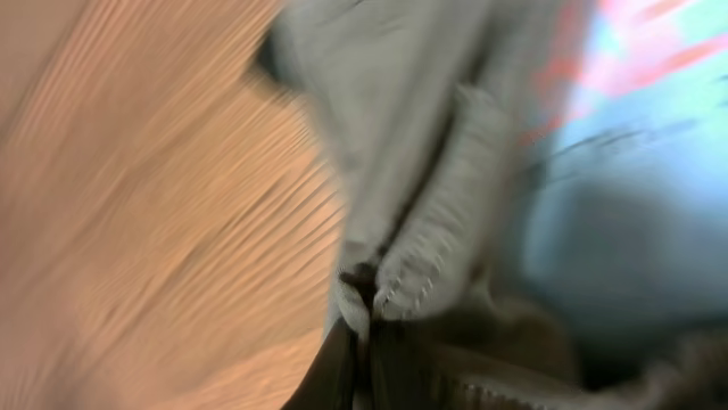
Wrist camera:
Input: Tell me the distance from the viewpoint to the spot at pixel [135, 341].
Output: Estimated at 401 mm.
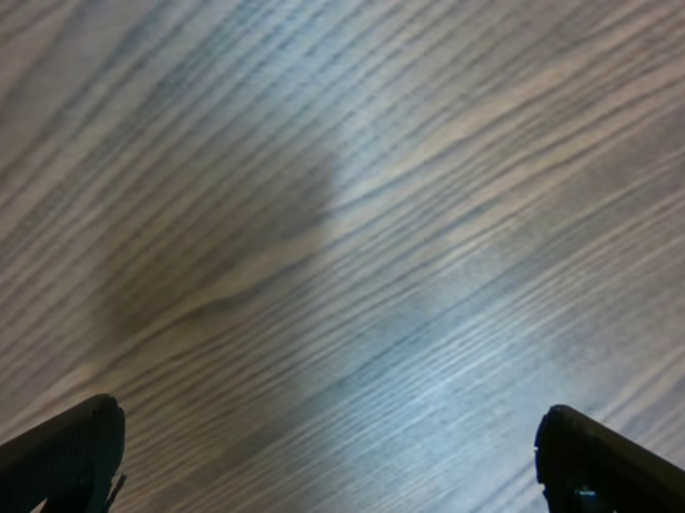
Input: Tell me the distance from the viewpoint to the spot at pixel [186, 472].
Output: Estimated at 223 mm.
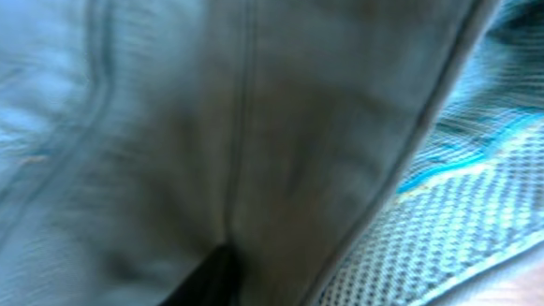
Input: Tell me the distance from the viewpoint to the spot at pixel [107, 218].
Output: Estimated at 173 mm.
